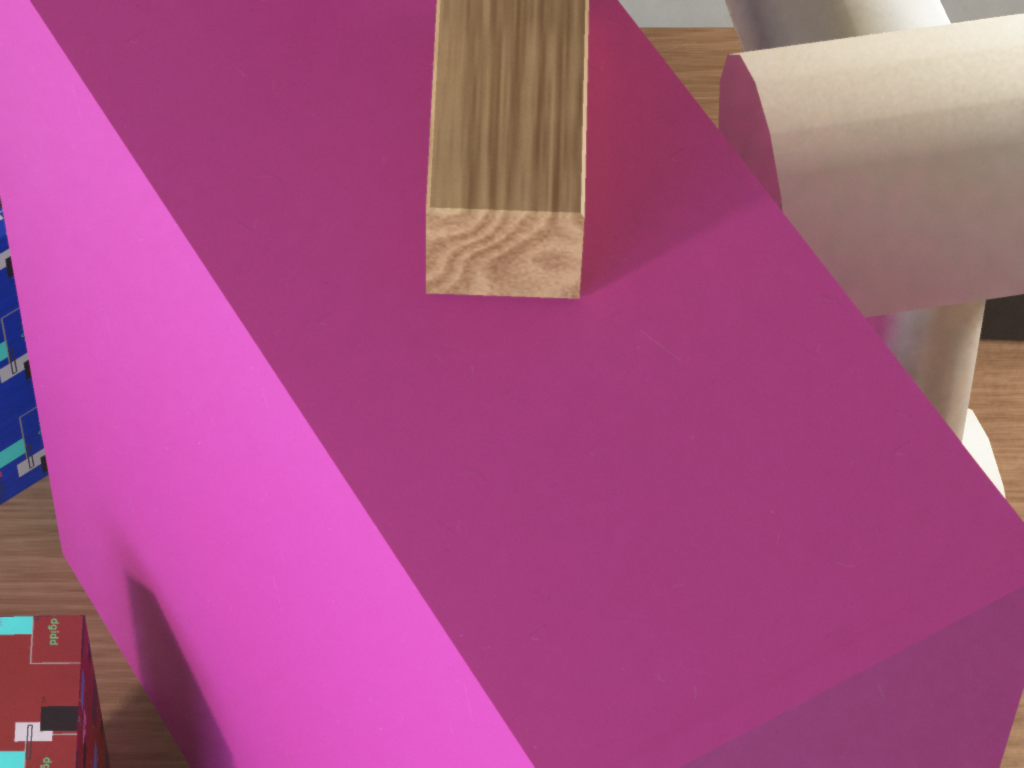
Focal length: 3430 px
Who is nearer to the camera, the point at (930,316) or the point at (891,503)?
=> the point at (891,503)
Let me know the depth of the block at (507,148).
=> 1161 millimetres
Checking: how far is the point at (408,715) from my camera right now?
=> 1208 millimetres
